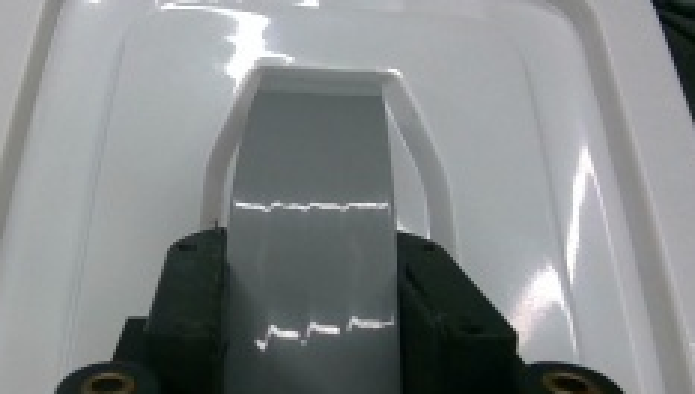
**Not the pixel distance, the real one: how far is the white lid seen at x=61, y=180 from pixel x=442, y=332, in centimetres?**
The distance is about 10.6 centimetres.

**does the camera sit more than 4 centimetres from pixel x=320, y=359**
yes

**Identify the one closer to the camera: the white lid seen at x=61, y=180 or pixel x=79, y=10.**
The white lid seen at x=61, y=180 is nearer the lens.

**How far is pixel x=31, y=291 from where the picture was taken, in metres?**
It's about 0.122 metres away.

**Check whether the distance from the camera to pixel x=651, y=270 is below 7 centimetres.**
no

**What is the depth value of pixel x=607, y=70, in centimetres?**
Depth: 18.0 centimetres.

